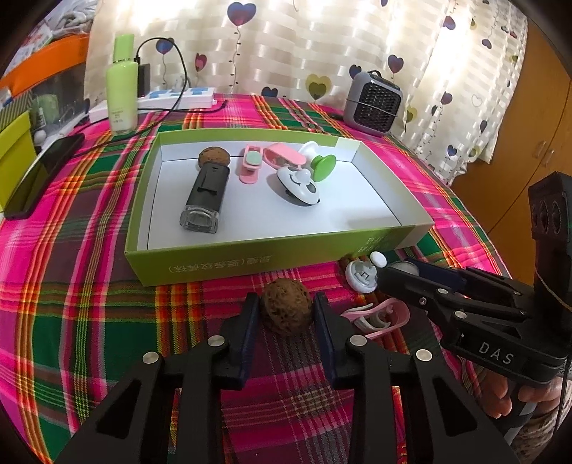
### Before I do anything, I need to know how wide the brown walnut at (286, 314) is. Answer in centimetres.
2.6 centimetres

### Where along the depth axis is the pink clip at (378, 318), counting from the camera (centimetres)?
12.6 centimetres

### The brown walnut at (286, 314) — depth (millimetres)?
104 millimetres

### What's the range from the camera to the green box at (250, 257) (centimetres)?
12.3 centimetres

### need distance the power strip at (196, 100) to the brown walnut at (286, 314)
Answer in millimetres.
379 millimetres

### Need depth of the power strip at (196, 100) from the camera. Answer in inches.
11.9 inches

